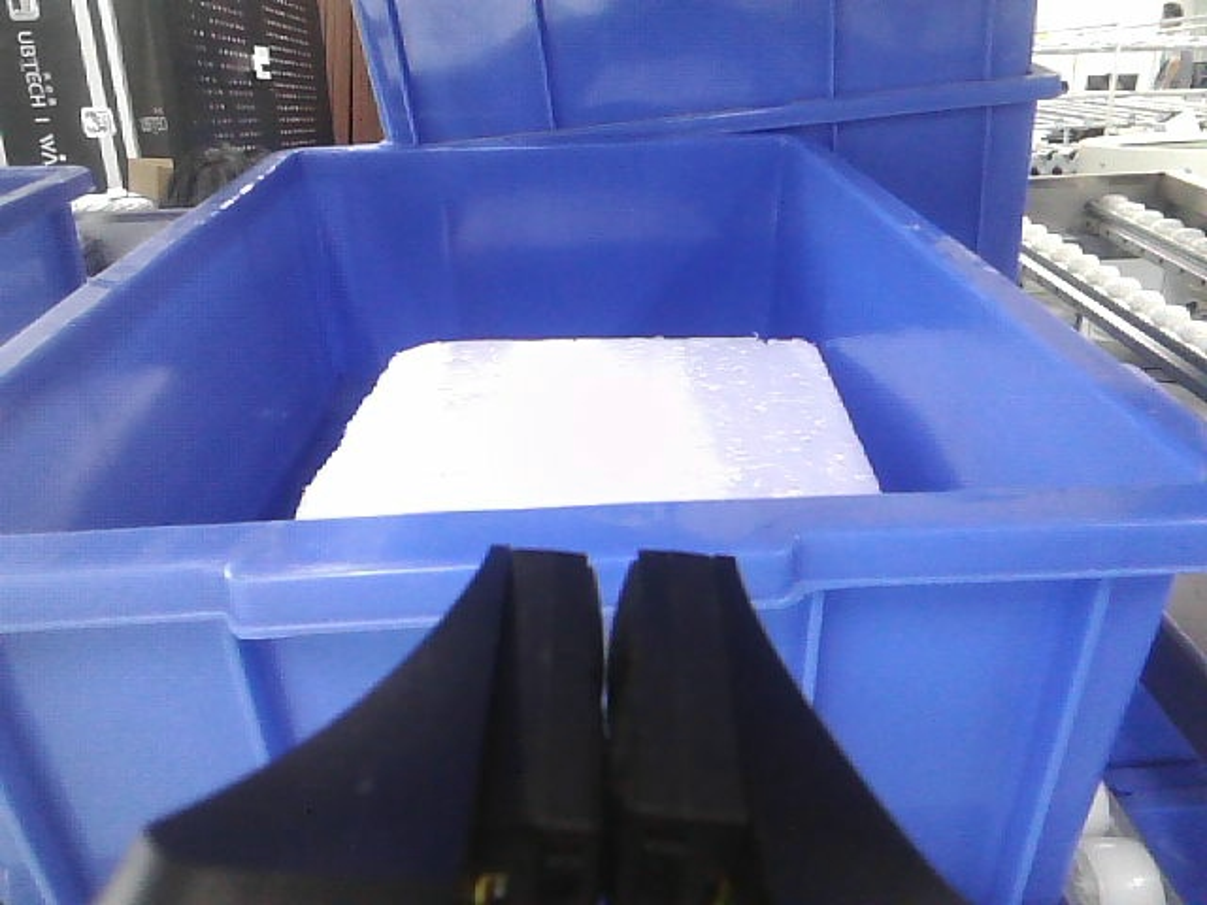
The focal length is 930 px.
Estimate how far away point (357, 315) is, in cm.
66.0
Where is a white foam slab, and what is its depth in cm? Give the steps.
Position in the image: (595, 425)
Endpoints: (344, 431), (845, 409)
Size in pixels = sqrt((845 - 344)^2 + (431 - 409)^2) = 501 px
Actual size ≈ 24.2 cm
Distance = focal length * actual size / size in pixels = 930 * 24.2 / 501 = 44.9 cm
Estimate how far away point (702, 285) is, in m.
0.65
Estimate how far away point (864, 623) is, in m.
0.22
